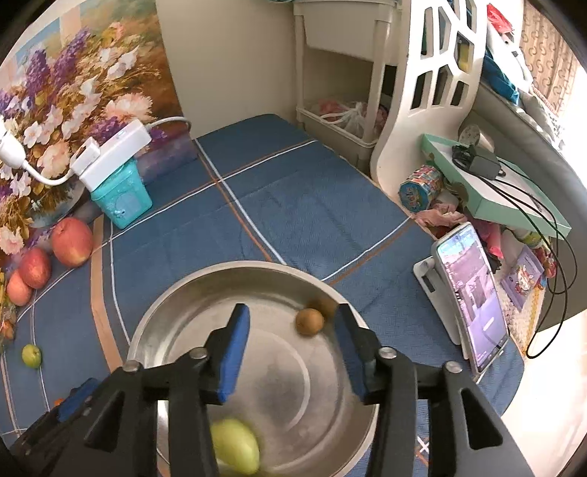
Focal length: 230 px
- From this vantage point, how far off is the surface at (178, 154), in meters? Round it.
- 0.34m.
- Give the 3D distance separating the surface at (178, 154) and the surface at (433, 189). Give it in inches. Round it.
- 16in.
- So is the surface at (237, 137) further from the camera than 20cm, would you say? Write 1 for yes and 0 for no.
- 1
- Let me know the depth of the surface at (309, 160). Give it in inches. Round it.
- 14in.
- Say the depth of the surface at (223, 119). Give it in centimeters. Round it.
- 43cm.
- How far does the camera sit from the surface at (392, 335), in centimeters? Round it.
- 20cm.
